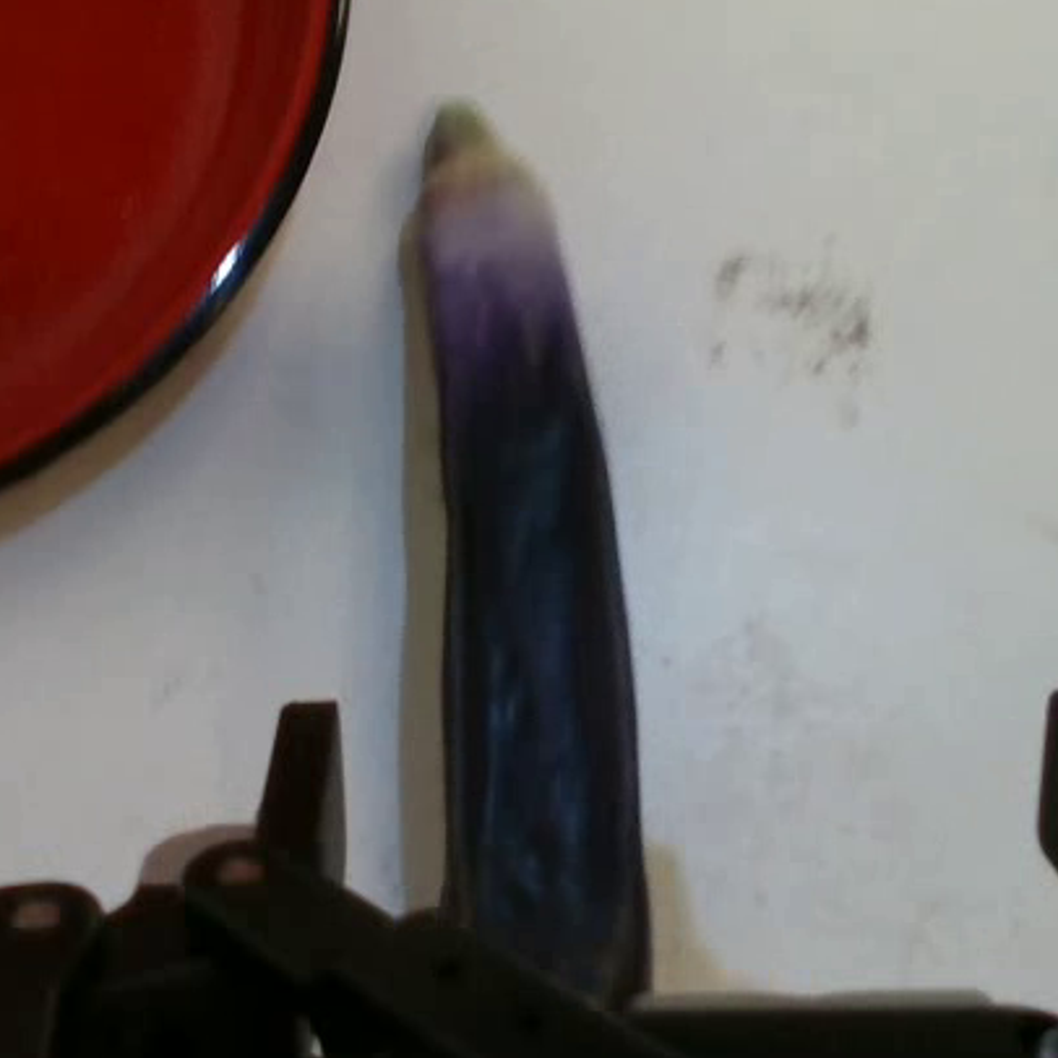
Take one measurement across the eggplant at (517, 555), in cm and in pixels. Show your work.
True size ≈ 3.3 cm
Edge pixels: (446, 559), (615, 550)
Size in pixels = sqrt((615 - 446)^2 + (559 - 550)^2) = 169 px
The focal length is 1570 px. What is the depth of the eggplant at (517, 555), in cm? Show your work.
Distance from the camera = focal length * true size / size in pixels = 1570 * 3.3 / 169 = 30.7 cm
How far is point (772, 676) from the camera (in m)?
0.33
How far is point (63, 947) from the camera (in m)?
0.12
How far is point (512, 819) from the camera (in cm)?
29.4
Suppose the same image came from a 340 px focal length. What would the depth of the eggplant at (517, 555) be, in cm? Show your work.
Distance from the camera = focal length * true size / size in pixels = 340 * 3.3 / 169 = 6.6 cm
